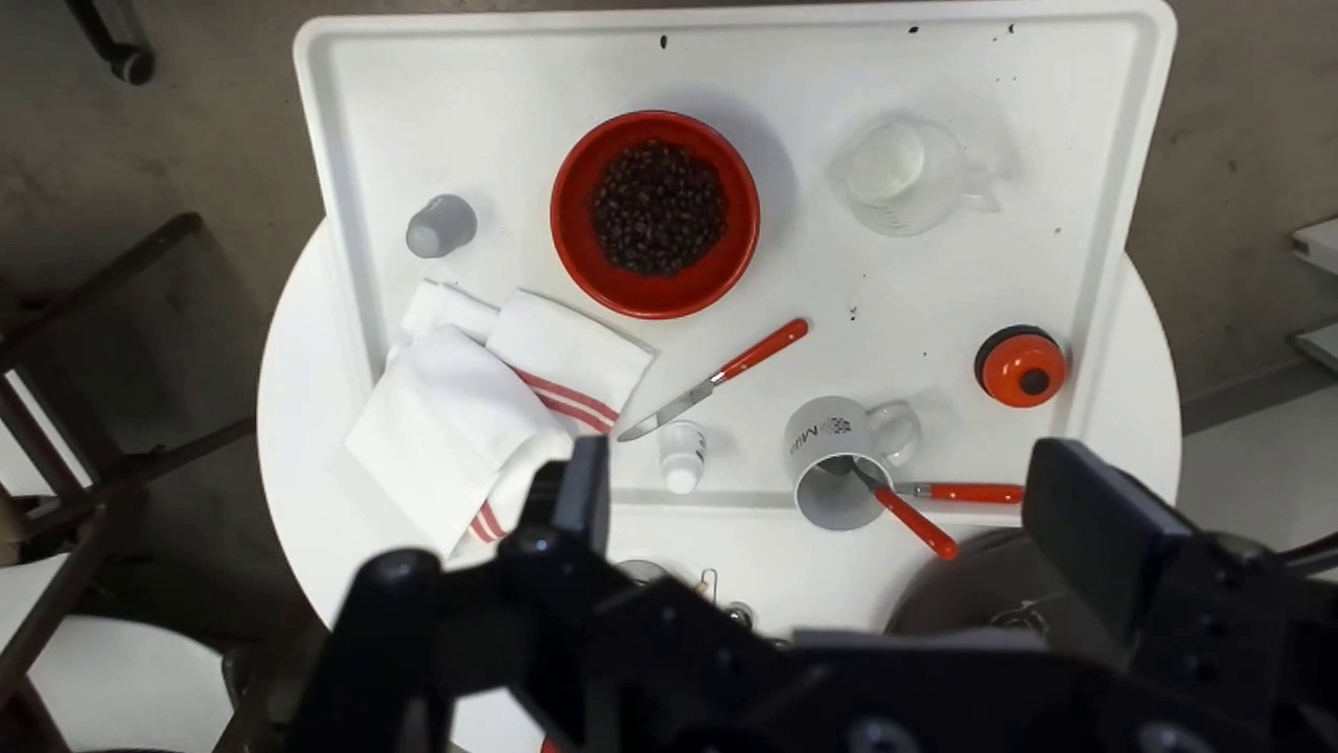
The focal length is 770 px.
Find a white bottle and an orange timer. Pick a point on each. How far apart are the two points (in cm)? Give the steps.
White bottle: pixel (683, 457), depth ≈ 73.1 cm
Orange timer: pixel (1022, 368), depth ≈ 64.7 cm
Difference across the image ≈ 29.7 cm
Depth difference = 73.1 - 64.7 = 8.4 cm
Total distance = √(difference across the image² + depth difference²) = √(29.7² + 8.4²) = 30.9 cm
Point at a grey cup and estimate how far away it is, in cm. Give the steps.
Position in the image: (441, 227)
Edge pixels: (427, 204), (452, 250)
Size in pixels = √((452 - 427)² + (250 - 204)²) = 52 px
Real size ≈ 4.5 cm
Distance from the camera = focal length · real size / size in pixels = 770 · 4.5 / 52 = 66.6 cm
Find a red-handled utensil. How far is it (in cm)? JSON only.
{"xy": [919, 523], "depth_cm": 64.4}
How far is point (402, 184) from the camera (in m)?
0.67
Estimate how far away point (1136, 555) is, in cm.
12.6
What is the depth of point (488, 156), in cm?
64.8
